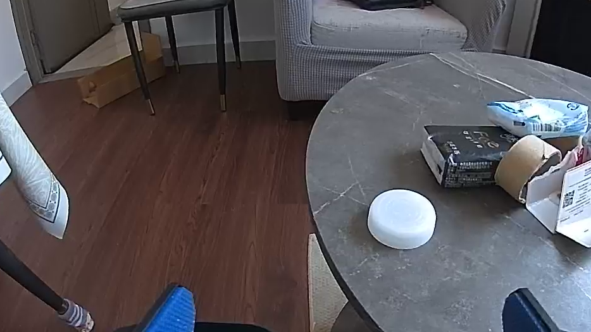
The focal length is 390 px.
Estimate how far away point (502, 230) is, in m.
0.230
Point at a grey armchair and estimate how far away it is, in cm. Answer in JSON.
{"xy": [329, 41], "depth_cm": 107.6}
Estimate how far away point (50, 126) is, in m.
1.309
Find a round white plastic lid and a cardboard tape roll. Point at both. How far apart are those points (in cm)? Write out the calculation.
Round white plastic lid: at (403, 218), depth ≈ 22.0 cm
Cardboard tape roll: at (529, 155), depth ≈ 22.3 cm
Difference across the image ≈ 9.0 cm
Depth difference = 22.3 - 22.0 = 0.3 cm
Distance = √(difference across the image² + depth difference²) = √(9.0² + 0.3²) = 9.0 cm
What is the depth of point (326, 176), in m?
0.264
